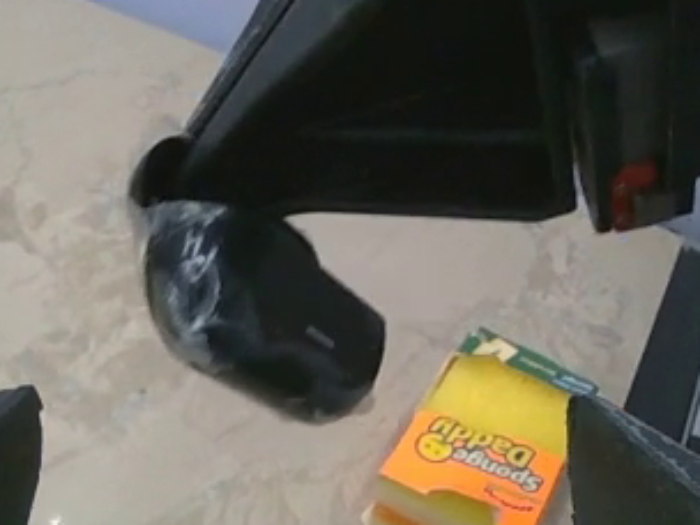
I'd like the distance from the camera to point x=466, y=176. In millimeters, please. Around 171 mm
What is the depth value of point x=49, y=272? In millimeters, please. Around 525 mm
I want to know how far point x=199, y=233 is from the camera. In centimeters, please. Around 15.5 cm
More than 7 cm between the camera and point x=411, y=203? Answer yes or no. Yes
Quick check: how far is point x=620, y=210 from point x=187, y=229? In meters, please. Around 0.075 m
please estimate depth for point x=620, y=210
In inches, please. Around 6.1 in
